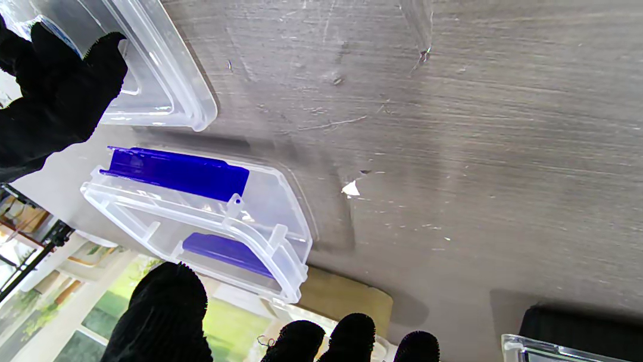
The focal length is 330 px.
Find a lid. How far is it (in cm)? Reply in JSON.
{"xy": [209, 209], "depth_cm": 22.9}
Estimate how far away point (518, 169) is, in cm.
16.5
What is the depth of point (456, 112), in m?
0.153
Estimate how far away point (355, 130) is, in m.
0.190
